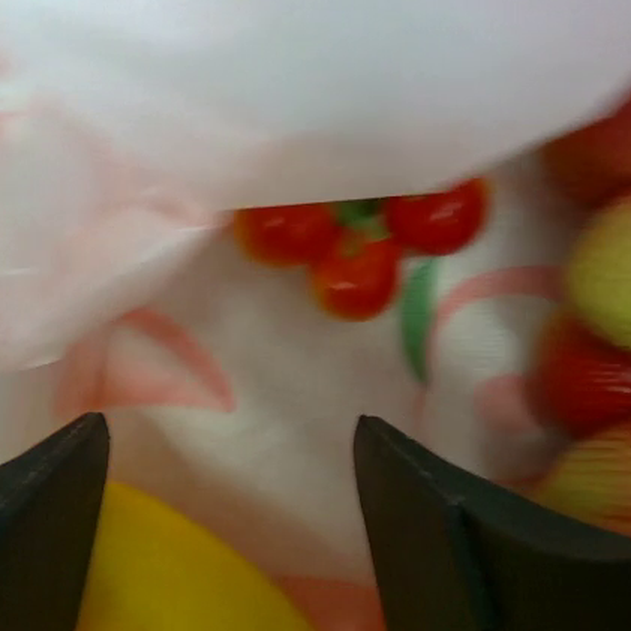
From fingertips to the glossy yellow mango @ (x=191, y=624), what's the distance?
2 inches.

